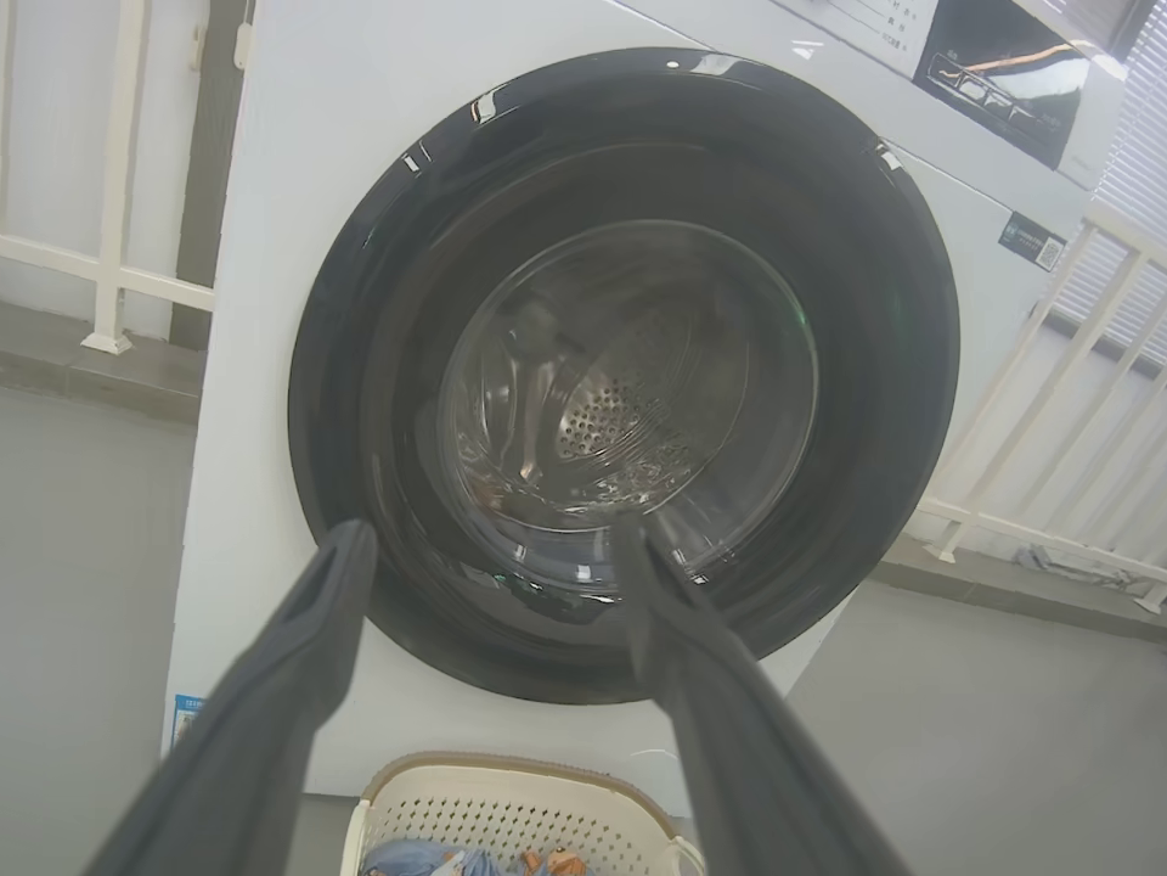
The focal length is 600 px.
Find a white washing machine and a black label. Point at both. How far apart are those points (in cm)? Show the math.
White washing machine: pixel (614, 223), depth ≈ 36.7 cm
Black label: pixel (1030, 241), depth ≈ 42.3 cm
Gap in the image plane ≈ 31.8 cm
Depth gap = 42.3 − 36.7 = 5.6 cm
Straight-line distance = √(gap in the image plane² + depth gap²) = √(31.8² + 5.6²) = 32.3 cm
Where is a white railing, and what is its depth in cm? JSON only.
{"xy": [123, 275], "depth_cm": 108.0}
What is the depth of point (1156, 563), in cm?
166.1
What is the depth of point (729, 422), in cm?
47.6
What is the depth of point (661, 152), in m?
0.336
